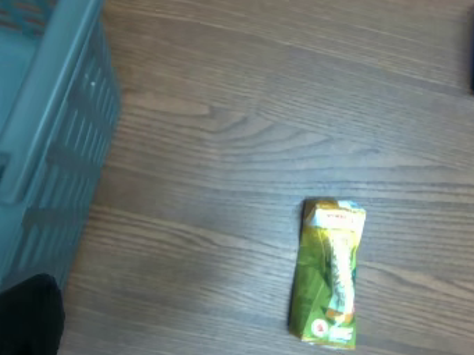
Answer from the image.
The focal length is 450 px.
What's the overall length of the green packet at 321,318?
About 0.131 meters
